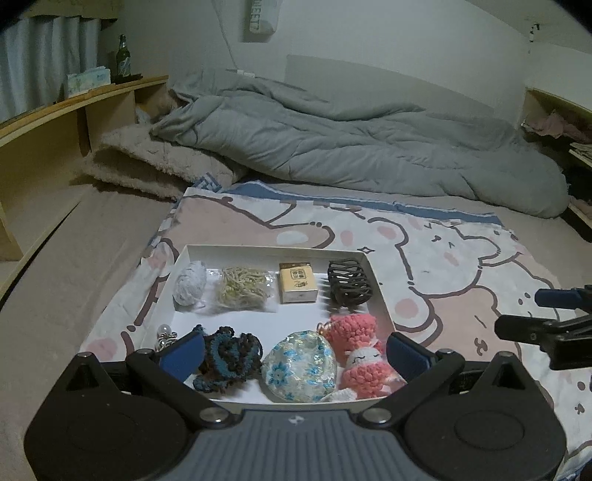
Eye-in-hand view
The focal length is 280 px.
1. x, y, z in millimeters of the pink crochet doll relative to the camera (x right, y down, z forward)?
78, 96, 313
2. Please state where the floral pouch is relative to the camera as three numbers (x, y, z) in millimeters, using axes x right, y down, z forward.
5, 111, 310
3. Along the camera axes (x right, y down, z forward), how far is the white yarn ball from the camera in each direction? Give signed values in millimeters.
-152, 18, 383
